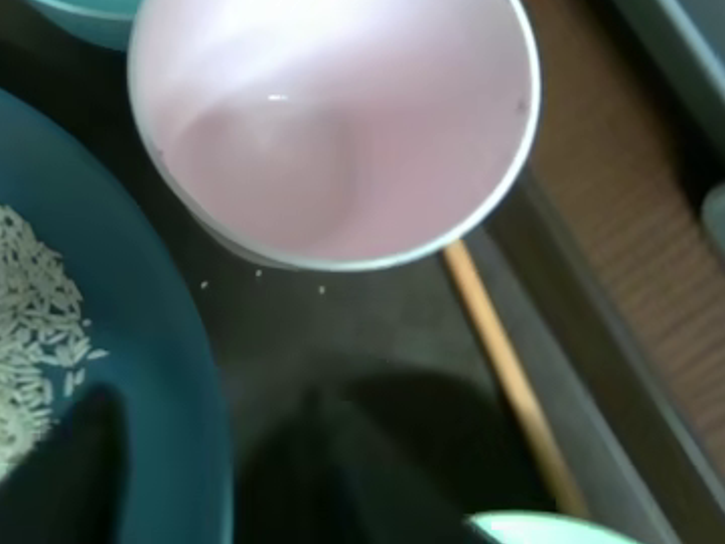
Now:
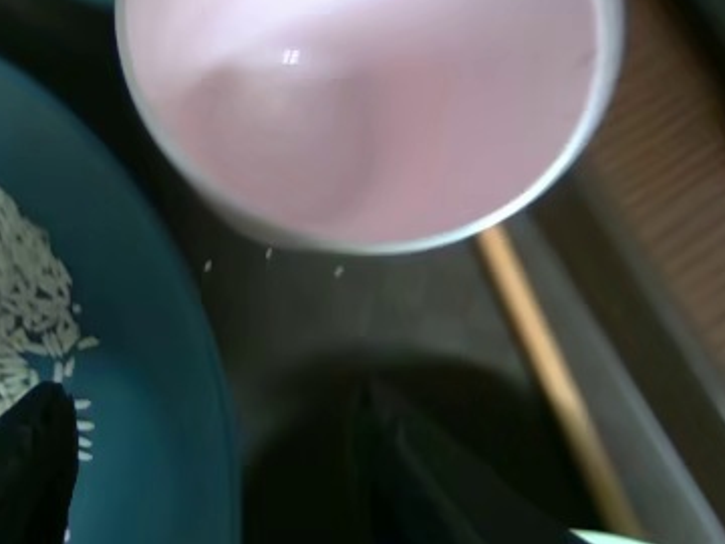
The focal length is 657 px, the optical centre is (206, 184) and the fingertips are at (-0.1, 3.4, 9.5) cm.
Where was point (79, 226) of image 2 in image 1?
[88, 249]
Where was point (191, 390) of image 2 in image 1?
[190, 391]
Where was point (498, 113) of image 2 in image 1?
[446, 155]
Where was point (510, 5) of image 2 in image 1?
[458, 63]
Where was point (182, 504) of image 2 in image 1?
[182, 494]
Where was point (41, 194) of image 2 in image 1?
[54, 220]
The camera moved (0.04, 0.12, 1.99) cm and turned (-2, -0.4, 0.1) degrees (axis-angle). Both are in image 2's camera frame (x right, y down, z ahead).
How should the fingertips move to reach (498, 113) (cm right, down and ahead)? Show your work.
Same point in image 1: (446, 155)
Lens distortion: small
Corrected for the turn = (446, 155) rotated by (2, 0.4, -0.1) degrees = (452, 131)
Shift in x = 452 - 498 = -46 px
Pixels from centre = 452 - 206 = 246 px
Depth = (focal length × move right - pixels from centre × move ahead) / shift = (657 × 0.04 - 246 × 1.99) / (-46) = (26.28 - 489.54) / (-46) = -463.26 / (-46) = 10.1 cm
Right of the camera = (x - centre x) × depth / focal length = (498 - 206) × 10.1 / 657 = 4.5 cm
Down from the camera = (y - centre y) × depth / focal length = (113 - 184) × 10.1 / 657 = -1.1 cm
From the fingertips = (right, down, depth) - fingertips = (4.5, -1.1, 10.1) - (-0.1, 3.4, 9.5) = (4.6, -4.5, 0.6) cm
Between the fingers? no
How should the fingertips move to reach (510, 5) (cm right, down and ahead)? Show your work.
Same point in image 1: (458, 63)
Lens distortion: small
Corrected for the turn = (458, 63) rotated by (2, 0.4, -0.1) degrees = (465, 38)
Shift in x = 465 - 510 = -45 px
Pixels from centre = 465 - 206 = 259 px
Depth = (focal length × move right - pixels from centre × move ahead) / shift = (657 × 0.04 - 259 × 1.99) / (-45) = (26.28 - 515.41) / (-45) = -489.13 / (-45) = 10.9 cm
Right of the camera = (x - centre x) × depth / focal length = (510 - 206) × 10.9 / 657 = 5.0 cm
Down from the camera = (y - centre y) × depth / focal length = (5 - 184) × 10.9 / 657 = -3.0 cm
From the fingertips = (right, down, depth) - fingertips = (5.0, -3.0, 10.9) - (-0.1, 3.4, 9.5) = (5.1, -6.4, 1.4) cm
Between the fingers? no
